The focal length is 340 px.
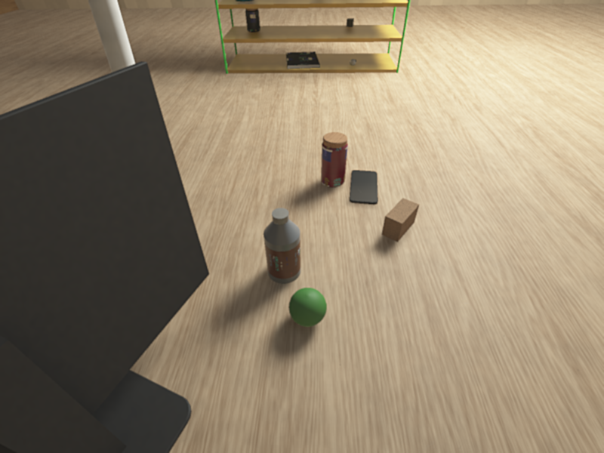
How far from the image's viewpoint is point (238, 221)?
32.05 inches

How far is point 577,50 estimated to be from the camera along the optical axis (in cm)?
187.4

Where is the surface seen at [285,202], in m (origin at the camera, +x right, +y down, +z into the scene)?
(-0.042, -0.061, 0.868)

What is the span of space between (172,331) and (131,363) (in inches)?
5.24

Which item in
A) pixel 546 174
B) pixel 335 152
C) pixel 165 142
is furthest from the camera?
pixel 546 174

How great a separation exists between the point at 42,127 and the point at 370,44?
213.0 cm

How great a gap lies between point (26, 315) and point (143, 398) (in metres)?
0.257

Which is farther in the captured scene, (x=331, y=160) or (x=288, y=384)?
(x=331, y=160)

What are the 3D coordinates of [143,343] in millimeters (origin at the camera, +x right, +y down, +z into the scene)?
(-221, 163, 471)

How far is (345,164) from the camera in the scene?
2.884 ft

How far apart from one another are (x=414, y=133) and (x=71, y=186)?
106.6cm

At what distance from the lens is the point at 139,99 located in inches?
14.23

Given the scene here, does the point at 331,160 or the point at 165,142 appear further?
the point at 331,160

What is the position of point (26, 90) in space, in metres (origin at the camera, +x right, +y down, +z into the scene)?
(-1.232, -0.607, 1.510)

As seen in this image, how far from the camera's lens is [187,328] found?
0.597 m

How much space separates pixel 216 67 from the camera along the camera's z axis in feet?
5.682

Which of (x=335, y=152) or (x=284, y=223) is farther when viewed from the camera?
(x=335, y=152)

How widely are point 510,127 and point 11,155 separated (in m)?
1.346

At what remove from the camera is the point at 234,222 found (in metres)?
0.812

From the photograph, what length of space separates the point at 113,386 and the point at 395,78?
160.3 centimetres

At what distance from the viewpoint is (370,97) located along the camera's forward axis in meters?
1.397

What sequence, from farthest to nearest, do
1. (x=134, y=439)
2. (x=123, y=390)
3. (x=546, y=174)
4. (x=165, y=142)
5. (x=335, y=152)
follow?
(x=546, y=174), (x=335, y=152), (x=123, y=390), (x=134, y=439), (x=165, y=142)

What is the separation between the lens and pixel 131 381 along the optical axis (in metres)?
0.517
